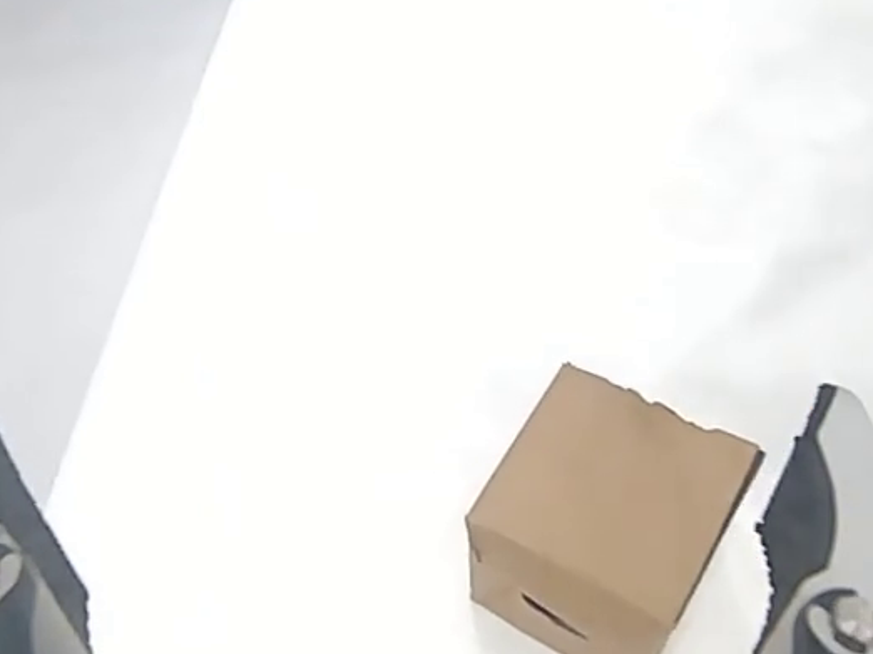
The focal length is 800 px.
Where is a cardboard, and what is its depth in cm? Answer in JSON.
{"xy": [599, 524], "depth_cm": 27.8}
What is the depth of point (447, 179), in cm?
52.2
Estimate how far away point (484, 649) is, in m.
0.341
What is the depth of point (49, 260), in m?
1.471
